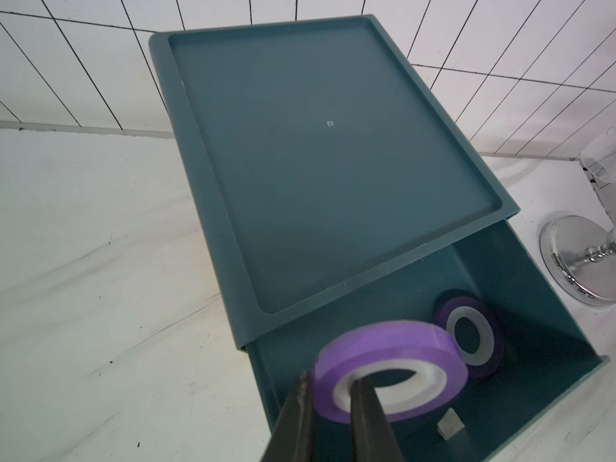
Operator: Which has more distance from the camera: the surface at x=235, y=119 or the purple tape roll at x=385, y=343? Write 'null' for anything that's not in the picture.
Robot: surface at x=235, y=119
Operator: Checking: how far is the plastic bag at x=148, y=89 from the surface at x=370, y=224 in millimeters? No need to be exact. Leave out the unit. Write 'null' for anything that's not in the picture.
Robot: null
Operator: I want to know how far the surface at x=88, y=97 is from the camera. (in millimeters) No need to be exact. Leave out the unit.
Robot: 393
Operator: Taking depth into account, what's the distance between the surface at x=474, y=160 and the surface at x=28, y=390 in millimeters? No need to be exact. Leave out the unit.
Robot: 449
